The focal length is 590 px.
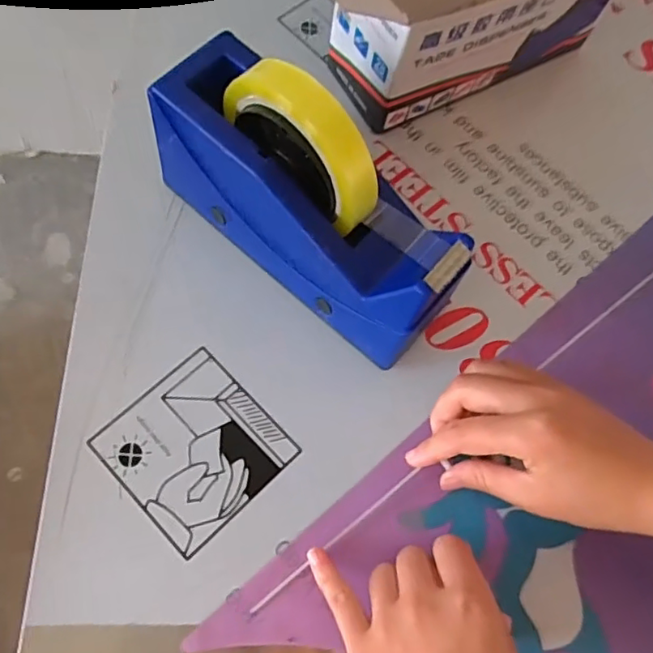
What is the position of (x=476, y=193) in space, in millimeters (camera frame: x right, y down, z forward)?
(113, -100, 441)

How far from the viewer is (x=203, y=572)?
1.095ft

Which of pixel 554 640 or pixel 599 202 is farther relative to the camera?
pixel 599 202

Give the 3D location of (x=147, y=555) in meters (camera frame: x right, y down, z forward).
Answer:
(-0.101, 0.129, 0.332)

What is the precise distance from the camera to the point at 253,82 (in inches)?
12.00

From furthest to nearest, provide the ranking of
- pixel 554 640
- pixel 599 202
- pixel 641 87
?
pixel 641 87 → pixel 599 202 → pixel 554 640

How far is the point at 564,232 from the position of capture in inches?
17.19

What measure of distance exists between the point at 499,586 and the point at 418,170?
0.951 ft

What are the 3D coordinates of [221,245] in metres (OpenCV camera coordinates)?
(-0.072, -0.055, 0.402)

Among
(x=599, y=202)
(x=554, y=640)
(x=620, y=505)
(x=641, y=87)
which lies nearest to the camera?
(x=620, y=505)

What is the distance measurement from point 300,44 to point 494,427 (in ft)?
1.110

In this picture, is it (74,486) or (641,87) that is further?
(641,87)

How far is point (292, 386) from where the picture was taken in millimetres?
374

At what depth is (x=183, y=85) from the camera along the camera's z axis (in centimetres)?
32.4

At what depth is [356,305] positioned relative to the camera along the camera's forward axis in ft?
1.101

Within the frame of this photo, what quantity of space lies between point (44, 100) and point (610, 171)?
74.5cm

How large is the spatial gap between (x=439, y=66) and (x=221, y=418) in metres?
0.279

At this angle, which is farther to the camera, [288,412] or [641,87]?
[641,87]

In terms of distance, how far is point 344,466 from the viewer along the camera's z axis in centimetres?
36.2

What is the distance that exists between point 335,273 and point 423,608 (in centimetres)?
17.7

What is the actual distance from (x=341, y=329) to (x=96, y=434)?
0.534 ft

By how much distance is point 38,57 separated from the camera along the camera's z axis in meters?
0.771

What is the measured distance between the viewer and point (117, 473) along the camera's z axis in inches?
13.69
